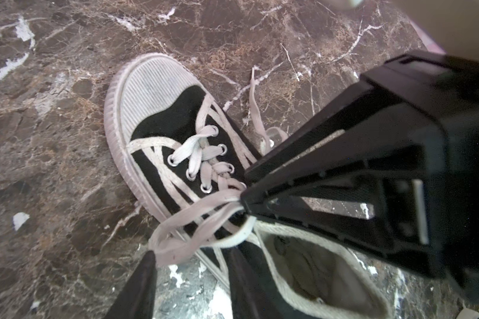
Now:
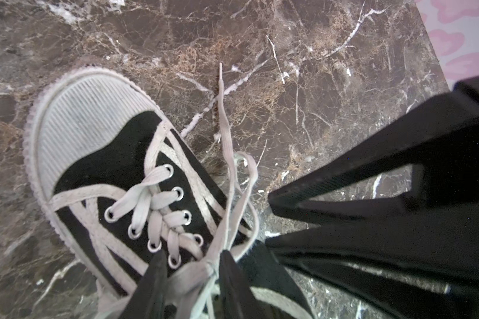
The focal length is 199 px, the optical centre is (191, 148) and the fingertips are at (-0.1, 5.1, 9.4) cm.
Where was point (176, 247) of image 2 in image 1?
[225, 185]
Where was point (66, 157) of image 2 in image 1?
[140, 113]
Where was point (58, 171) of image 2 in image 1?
[135, 122]
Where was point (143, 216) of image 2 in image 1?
[197, 164]
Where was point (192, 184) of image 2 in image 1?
[234, 143]
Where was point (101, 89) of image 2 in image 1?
[164, 66]
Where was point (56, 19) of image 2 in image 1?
[121, 27]
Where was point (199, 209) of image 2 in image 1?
[241, 163]
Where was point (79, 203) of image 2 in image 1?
[149, 148]
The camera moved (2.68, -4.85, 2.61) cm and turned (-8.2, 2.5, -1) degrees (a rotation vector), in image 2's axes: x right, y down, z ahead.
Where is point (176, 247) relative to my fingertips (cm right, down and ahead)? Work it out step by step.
Same point in image 1: (225, 185)
Lens distortion: small
Corrected for the turn = (225, 185) rotated by (8.2, -2.5, 1) degrees = (215, 156)
Parallax in y = 156 - 247 = -91 px
Pixels from centre = 156 - 148 = 8 px
Depth = (focal length * move down - pixels from centre * move ahead) / parallax = (199 * (-4.85) - 8 * 2.61) / (-91) = (-965.15 - 20.88) / (-91) = -986.03 / (-91) = 10.8 cm
Right of the camera: about -0.8 cm
Down from the camera: about 5.0 cm
From the fingertips = (right, down, depth) - fingertips = (-0.8, 5.0, 10.8) - (-0.1, 5.1, 9.4) = (-0.7, -0.1, 1.4) cm
Would closing now pinch that exact spot? maybe
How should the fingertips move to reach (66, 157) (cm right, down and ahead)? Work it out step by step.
Same point in image 1: (140, 113)
Lens distortion: small
Corrected for the turn = (140, 113) rotated by (8.2, -2.5, 1) degrees = (129, 81)
Parallax in y = 81 - 157 = -76 px
Pixels from centre = 81 - 148 = -67 px
Depth = (focal length * move down - pixels from centre * move ahead) / parallax = (199 * (-4.85) - (-67) * 2.61) / (-76) = (-965.15 - (-174.87)) / (-76) = -790.28 / (-76) = 10.4 cm
Right of the camera = (x - centre x) * depth / focal length = (66 - 191) * 10.4 / 199 = -6.5 cm
Down from the camera = (y - centre y) * depth / focal length = (157 - 148) * 10.4 / 199 = 0.5 cm
From the fingertips = (right, down, depth) - fingertips = (-6.5, 0.5, 10.4) - (-0.1, 5.1, 9.4) = (-6.4, -4.6, 1.0) cm
Would closing now pinch that exact spot? no
